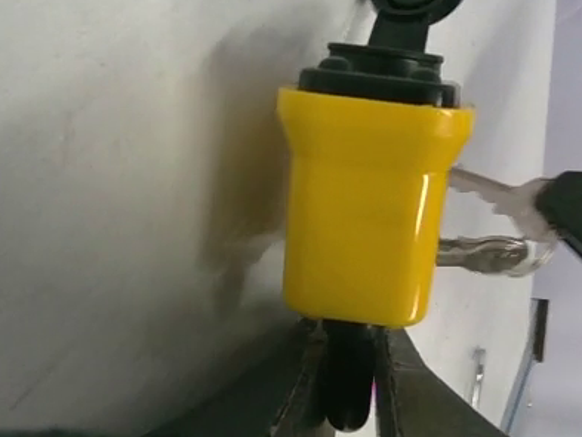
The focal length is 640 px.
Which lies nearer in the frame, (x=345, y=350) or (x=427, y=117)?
(x=427, y=117)

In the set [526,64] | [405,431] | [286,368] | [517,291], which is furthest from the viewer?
[517,291]

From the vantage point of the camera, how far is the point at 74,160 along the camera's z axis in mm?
82

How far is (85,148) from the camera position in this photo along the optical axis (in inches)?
3.26

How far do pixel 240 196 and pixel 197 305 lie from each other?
20mm

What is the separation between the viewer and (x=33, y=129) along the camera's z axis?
0.076 metres

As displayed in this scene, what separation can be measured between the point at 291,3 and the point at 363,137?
4.4cm

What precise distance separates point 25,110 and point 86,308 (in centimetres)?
2.7

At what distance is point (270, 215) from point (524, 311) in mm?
416

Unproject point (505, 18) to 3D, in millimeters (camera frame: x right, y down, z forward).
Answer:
(88, -81, 255)

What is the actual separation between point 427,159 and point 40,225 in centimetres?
4.8

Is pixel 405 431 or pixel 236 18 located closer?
pixel 405 431

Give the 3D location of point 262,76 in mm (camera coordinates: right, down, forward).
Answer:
(-4, -24, 113)

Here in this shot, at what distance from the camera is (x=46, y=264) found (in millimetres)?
81

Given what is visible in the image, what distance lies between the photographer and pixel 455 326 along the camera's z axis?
28.4 centimetres

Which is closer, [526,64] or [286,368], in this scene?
[286,368]

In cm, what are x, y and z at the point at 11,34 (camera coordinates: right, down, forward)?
(-2.9, -1.9, 7.2)

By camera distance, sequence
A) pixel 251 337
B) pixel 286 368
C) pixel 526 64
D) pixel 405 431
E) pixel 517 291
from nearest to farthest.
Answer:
pixel 405 431 < pixel 286 368 < pixel 251 337 < pixel 526 64 < pixel 517 291

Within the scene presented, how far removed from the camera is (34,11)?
0.074 meters

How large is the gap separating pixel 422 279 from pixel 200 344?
4.1cm

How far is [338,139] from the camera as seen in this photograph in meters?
0.084

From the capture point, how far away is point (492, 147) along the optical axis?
10.91 inches

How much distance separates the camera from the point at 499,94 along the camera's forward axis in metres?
0.269
